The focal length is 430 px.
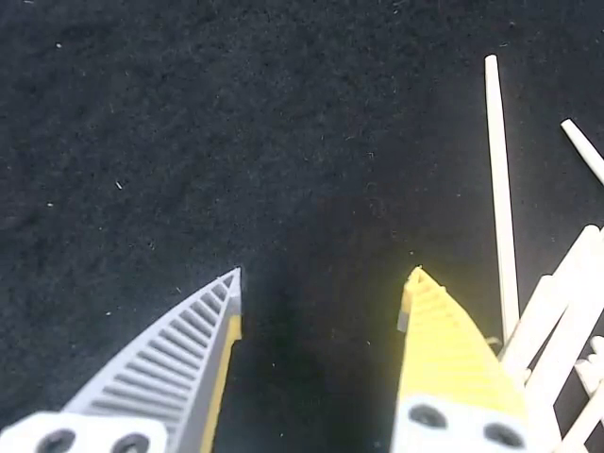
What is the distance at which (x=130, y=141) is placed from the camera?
15.2 cm

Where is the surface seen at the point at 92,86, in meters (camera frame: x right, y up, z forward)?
(-0.071, 0.048, 0.154)

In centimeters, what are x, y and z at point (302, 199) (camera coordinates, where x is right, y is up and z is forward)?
(0.4, 0.8, 15.9)

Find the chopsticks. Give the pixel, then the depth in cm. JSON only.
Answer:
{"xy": [501, 188], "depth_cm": 17.6}

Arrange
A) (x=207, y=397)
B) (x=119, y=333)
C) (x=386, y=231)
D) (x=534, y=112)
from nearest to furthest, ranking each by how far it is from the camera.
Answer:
(x=207, y=397)
(x=119, y=333)
(x=386, y=231)
(x=534, y=112)

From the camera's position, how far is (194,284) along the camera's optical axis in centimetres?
14.6

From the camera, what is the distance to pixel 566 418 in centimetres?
16.2

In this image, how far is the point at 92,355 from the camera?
137mm

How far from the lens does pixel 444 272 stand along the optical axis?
6.46 inches

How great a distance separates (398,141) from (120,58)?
110 mm

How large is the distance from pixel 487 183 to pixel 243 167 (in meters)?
0.099

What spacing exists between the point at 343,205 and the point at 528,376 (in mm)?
94

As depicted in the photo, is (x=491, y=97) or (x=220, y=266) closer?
(x=220, y=266)

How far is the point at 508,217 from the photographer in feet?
0.570

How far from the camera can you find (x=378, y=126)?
0.171 m

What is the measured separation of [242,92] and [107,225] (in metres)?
0.069

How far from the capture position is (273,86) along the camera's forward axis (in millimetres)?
166

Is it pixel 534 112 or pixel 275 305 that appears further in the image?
pixel 534 112
